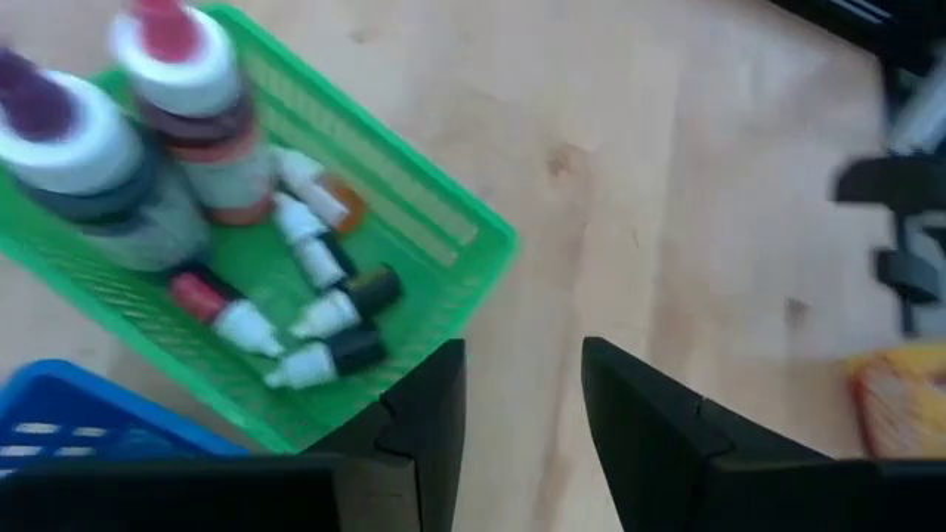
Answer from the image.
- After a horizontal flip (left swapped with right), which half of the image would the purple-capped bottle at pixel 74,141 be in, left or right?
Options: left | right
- right
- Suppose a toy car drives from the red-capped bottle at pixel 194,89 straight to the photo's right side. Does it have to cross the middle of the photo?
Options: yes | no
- yes
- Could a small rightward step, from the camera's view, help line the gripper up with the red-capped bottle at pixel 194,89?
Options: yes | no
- no
